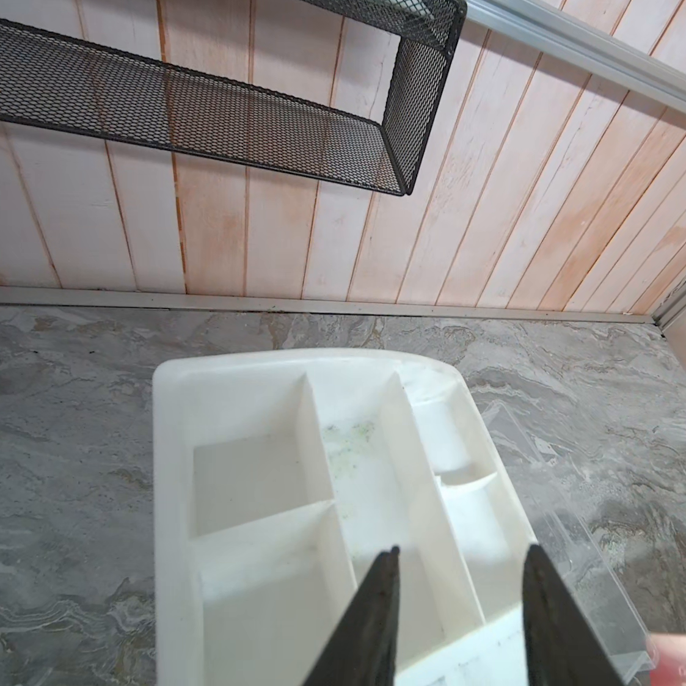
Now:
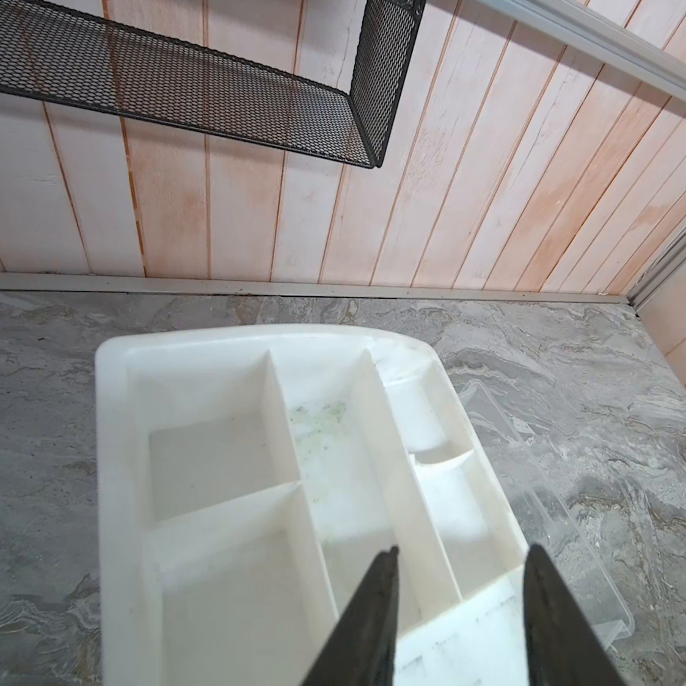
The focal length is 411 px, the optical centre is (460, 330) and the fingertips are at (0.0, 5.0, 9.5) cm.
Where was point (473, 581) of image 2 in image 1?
[495, 605]
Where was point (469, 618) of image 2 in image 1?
[491, 641]
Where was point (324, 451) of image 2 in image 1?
[353, 469]
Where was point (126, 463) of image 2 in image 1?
[178, 480]
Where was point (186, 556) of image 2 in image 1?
[225, 567]
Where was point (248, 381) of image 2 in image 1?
[285, 401]
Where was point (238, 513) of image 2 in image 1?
[275, 529]
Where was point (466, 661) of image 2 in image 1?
[487, 683]
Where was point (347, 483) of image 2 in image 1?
[375, 500]
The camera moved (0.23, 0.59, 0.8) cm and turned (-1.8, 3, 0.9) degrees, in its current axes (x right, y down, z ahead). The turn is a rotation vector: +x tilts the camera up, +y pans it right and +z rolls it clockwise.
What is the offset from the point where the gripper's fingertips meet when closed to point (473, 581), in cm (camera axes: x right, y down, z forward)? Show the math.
Same point in image 1: (495, 605)
Lens distortion: small
Without the rotation = (495, 605) rotated by (1.8, -3, -0.9) degrees = (477, 585)
Parallax in x = 477 - 473 = 4 px, too small to triangulate
Depth by eye ≈ 21.6 cm
Right of the camera ≈ 0.7 cm
Down from the camera ≈ 12.3 cm
From the fingertips = (right, down, depth) - fingertips = (0.7, 12.3, 21.6) - (0.0, 5.0, 9.5) = (0.7, 7.3, 12.1) cm
Between the fingers? no
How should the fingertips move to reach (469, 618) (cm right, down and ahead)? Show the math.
Same point in image 1: (491, 641)
Lens distortion: small
Without the rotation = (491, 641) rotated by (1.8, -3, -0.9) degrees = (474, 620)
Parallax in x = 474 - 469 = 5 px, too small to triangulate
Depth by eye ≈ 20.2 cm
Right of the camera ≈ 0.5 cm
Down from the camera ≈ 13.2 cm
From the fingertips = (right, down, depth) - fingertips = (0.5, 13.2, 20.2) - (0.0, 5.0, 9.5) = (0.5, 8.2, 10.7) cm
Between the fingers? no
